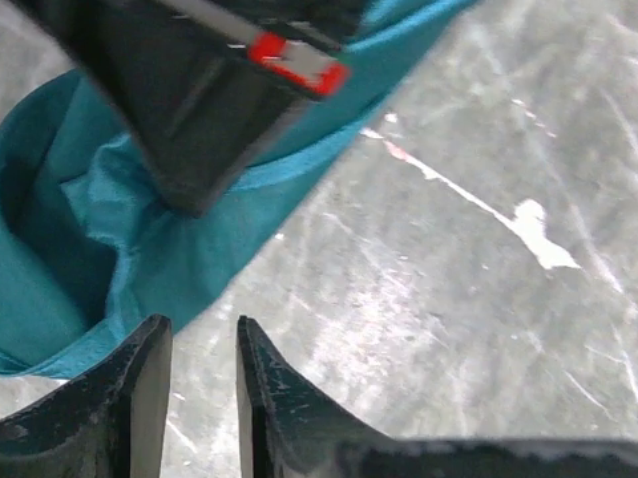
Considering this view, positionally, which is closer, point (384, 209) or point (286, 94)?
point (286, 94)

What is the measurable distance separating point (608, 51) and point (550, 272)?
0.267 ft

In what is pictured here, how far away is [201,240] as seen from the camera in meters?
0.200

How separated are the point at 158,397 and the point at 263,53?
3.24 inches

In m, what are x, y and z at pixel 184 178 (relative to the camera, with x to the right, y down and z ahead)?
(-0.043, -0.019, 0.180)

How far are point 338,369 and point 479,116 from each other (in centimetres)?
10.8

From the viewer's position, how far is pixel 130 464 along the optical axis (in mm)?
92

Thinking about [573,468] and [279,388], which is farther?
[279,388]

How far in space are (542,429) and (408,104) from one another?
14.2 centimetres

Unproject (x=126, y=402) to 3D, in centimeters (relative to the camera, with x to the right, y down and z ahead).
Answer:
(-3.1, 2.6, 8.8)

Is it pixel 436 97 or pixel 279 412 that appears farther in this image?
pixel 436 97

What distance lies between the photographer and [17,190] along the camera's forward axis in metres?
0.188

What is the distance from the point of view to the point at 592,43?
0.222m

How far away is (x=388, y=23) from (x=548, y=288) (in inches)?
5.59

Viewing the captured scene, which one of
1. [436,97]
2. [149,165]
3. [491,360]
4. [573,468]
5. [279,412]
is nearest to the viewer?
[573,468]

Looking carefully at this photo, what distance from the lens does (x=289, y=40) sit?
0.381 feet

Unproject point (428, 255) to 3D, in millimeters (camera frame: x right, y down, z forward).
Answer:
(40, 7, 226)

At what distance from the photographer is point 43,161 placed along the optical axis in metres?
0.193

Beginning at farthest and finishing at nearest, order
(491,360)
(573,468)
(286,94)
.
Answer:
1. (491,360)
2. (286,94)
3. (573,468)

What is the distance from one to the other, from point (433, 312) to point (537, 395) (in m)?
0.056

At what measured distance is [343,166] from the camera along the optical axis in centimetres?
21.6

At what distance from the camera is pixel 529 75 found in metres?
0.220

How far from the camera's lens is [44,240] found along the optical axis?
0.191 m
